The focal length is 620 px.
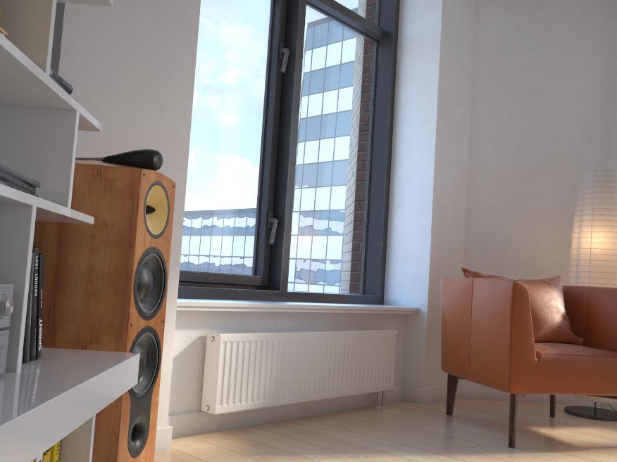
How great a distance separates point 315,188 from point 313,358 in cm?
115

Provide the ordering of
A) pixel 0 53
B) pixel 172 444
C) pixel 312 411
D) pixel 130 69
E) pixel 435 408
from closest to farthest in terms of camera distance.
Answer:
pixel 0 53
pixel 130 69
pixel 172 444
pixel 312 411
pixel 435 408

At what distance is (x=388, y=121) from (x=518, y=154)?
3.19 ft

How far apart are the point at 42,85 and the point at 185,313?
1641mm

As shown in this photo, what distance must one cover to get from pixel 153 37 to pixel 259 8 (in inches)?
48.7

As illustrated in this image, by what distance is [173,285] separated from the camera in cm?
255

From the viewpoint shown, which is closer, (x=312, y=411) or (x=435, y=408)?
(x=312, y=411)

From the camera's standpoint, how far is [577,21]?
4550mm

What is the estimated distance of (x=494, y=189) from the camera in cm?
442

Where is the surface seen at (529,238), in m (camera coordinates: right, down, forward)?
(1.55, 0.05, 4.40)

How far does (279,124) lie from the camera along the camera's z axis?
3.64m

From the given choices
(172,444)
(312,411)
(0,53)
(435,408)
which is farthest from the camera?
(435,408)

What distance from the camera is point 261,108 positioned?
11.7ft

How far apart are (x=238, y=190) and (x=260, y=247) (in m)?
0.35

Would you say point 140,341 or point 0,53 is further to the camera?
point 140,341

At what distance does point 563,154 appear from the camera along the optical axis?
446 cm

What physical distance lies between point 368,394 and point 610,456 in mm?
1342

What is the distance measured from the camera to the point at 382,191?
14.0 feet

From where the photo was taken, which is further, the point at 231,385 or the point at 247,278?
the point at 247,278

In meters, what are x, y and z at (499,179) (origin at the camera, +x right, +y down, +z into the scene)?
(1.34, -0.36, 4.42)

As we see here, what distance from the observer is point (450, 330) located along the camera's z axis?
3529 millimetres

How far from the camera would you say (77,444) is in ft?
4.61

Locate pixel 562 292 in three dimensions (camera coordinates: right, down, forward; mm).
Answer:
(1459, 352, 3608)
